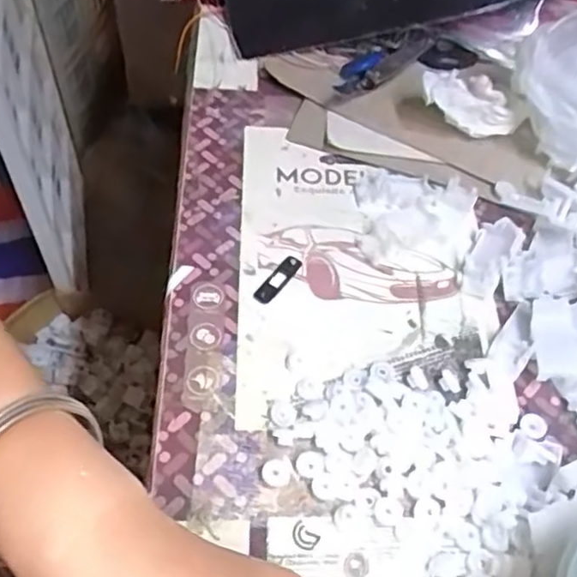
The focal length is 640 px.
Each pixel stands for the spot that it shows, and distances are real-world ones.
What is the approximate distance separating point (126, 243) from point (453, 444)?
47.10 inches

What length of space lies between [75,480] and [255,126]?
0.910ft

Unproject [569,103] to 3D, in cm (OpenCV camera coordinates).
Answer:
(17.0, -11.2, 39.2)

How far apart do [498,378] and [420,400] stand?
47 millimetres

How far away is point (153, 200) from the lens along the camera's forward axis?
133.1cm

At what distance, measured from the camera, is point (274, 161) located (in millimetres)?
416

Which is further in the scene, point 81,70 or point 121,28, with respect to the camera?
point 81,70

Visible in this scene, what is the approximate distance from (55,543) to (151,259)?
1221 mm

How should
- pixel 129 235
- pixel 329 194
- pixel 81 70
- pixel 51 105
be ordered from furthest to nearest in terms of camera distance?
pixel 129 235, pixel 81 70, pixel 51 105, pixel 329 194

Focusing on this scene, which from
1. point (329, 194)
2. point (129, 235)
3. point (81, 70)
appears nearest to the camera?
point (329, 194)

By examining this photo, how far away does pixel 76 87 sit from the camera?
127.1 centimetres

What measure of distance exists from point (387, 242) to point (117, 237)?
1.124 m

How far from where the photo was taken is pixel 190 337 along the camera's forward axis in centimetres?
33.8

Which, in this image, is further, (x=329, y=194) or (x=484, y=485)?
(x=329, y=194)

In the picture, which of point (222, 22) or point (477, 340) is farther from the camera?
point (222, 22)

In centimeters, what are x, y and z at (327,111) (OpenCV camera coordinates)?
(2.6, -12.0, 44.2)

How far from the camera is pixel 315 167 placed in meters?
0.414

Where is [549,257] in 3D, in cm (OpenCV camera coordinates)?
(14.9, -1.7, 36.5)

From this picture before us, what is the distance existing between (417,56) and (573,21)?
0.343 ft

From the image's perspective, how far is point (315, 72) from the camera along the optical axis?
464 millimetres

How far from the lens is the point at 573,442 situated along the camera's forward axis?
320mm

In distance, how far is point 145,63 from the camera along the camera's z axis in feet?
3.834

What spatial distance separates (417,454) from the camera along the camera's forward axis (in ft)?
0.981
